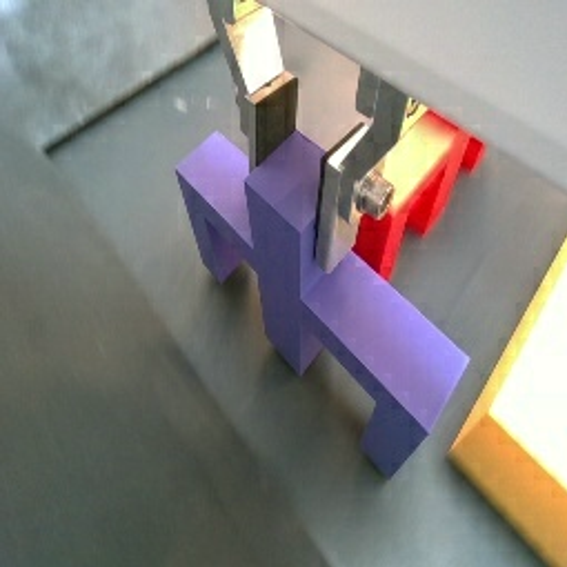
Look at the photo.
The spot at pixel (254, 461) lies at roughly 19 cm from the camera.
Between the spot at pixel (161, 58) and the spot at pixel (334, 314), the one closer to the camera is the spot at pixel (334, 314).
Along the camera's viewing axis, the spot at pixel (181, 510) is 14 cm out.
In camera coordinates, the spot at pixel (488, 465) has a depth of 17 cm.
The spot at pixel (310, 314) lies at roughly 16 cm from the camera.
Along the camera's viewing axis, the spot at pixel (563, 323) is 17 cm out.
